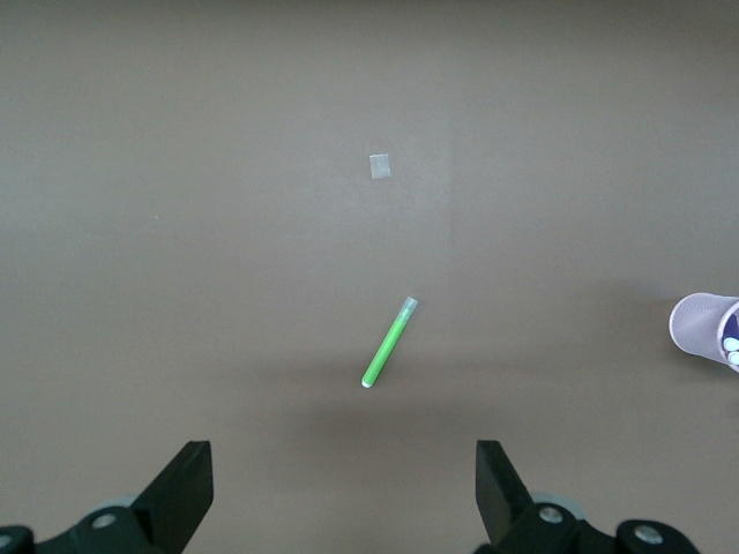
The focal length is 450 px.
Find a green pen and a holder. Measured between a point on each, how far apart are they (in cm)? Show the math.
Green pen: pixel (390, 343), depth: about 57.9 cm
Holder: pixel (707, 326), depth: about 49.8 cm
Difference in the image plane: about 35.3 cm
Depth difference = 57.9 - 49.8 = 8.1 cm
Distance = sqrt(difference in the image plane^2 + depth difference^2) = sqrt(35.3^2 + 8.1^2) = 36.2 cm
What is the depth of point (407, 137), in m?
0.570
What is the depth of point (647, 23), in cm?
55.1
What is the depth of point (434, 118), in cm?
56.7
